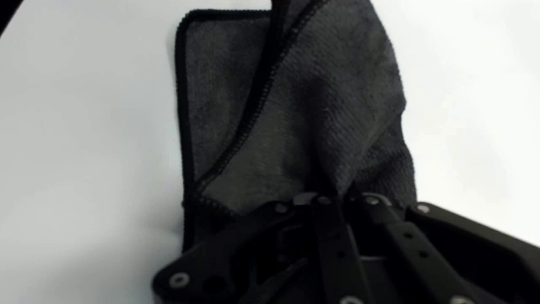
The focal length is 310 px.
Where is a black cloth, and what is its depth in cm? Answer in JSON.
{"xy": [291, 98], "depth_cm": 14.5}
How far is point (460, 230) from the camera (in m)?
0.107
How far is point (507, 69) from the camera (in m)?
0.202
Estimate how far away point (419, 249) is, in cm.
9.1
